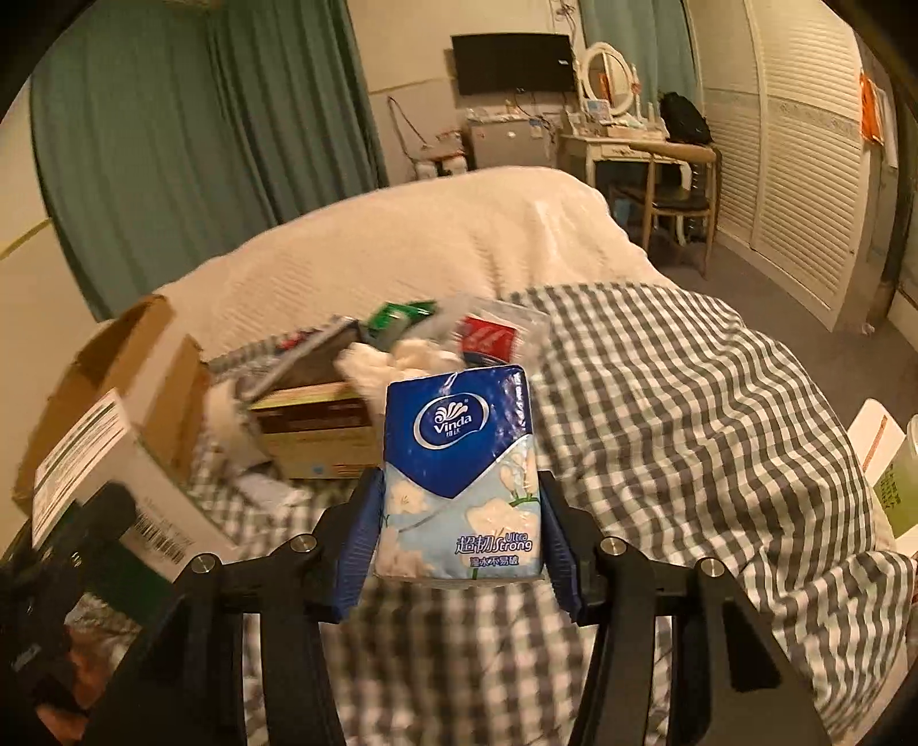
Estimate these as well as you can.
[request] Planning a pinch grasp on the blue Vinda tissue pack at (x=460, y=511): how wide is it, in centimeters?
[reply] 4.6cm
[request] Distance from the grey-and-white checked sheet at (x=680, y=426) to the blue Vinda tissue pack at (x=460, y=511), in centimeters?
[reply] 20.7cm
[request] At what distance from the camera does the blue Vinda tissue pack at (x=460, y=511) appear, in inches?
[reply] 3.8in
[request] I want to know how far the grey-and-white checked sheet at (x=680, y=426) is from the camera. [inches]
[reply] 8.8in
